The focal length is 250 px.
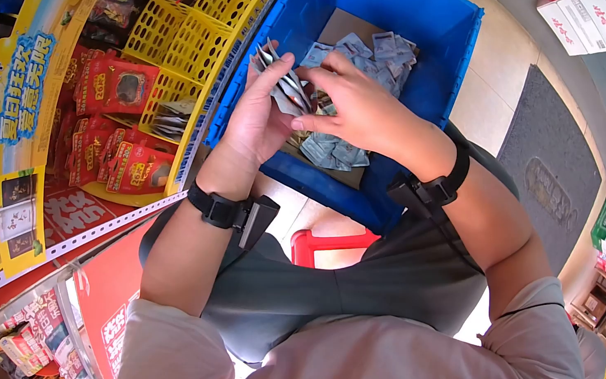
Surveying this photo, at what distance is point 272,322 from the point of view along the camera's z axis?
0.38m

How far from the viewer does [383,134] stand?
25.1 cm

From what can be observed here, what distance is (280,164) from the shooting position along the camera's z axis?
2.216 feet

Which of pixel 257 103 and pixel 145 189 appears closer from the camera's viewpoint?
pixel 257 103

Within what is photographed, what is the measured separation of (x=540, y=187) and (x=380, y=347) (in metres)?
1.21

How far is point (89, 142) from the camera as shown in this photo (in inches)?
15.85

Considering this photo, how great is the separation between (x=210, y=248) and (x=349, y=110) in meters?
0.23

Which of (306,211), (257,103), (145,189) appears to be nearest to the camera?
(257,103)

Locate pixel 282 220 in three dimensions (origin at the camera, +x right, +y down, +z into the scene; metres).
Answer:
(-0.070, 0.108, 0.879)

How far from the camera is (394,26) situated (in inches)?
25.81

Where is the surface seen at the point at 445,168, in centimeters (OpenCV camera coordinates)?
(15.0, -2.0, 23.7)

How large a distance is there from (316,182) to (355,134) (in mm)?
439

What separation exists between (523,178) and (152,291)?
1293mm

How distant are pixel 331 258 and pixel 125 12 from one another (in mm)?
968

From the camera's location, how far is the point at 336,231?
34.17 inches

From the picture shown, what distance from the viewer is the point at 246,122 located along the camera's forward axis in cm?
26.7

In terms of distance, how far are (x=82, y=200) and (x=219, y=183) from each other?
1.401ft

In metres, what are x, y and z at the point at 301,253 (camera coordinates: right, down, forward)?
(-0.006, 0.200, 0.773)

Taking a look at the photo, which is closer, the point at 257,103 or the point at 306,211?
the point at 257,103

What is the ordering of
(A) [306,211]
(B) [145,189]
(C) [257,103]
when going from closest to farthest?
(C) [257,103], (B) [145,189], (A) [306,211]

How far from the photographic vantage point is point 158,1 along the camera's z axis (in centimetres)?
40.4

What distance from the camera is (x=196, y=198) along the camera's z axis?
27.8 cm
